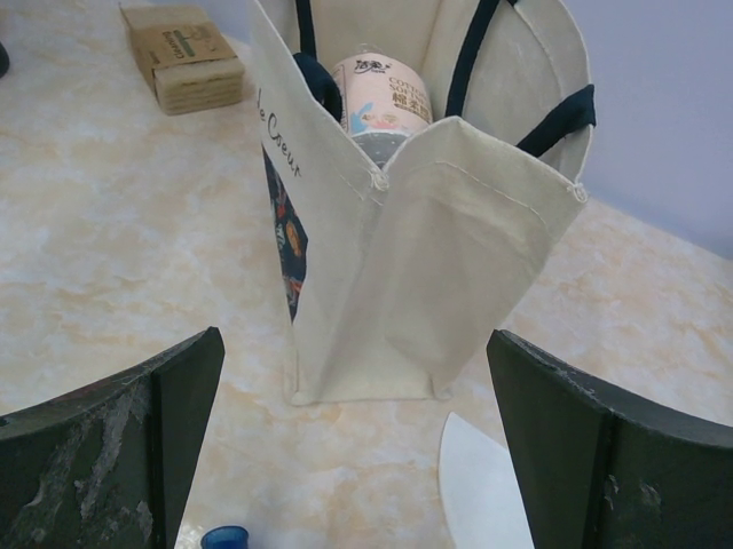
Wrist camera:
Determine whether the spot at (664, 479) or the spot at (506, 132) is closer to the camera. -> The spot at (664, 479)
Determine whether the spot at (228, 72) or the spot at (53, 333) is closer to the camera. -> The spot at (53, 333)
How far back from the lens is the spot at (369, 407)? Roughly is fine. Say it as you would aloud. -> Thirty-nine centimetres
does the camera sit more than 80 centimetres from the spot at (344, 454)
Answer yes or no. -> No
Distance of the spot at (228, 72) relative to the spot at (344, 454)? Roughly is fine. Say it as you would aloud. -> Forty-three centimetres
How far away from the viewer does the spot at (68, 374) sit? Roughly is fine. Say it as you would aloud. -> Thirty-five centimetres
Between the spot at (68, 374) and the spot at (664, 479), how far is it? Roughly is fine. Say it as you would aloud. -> Forty centimetres
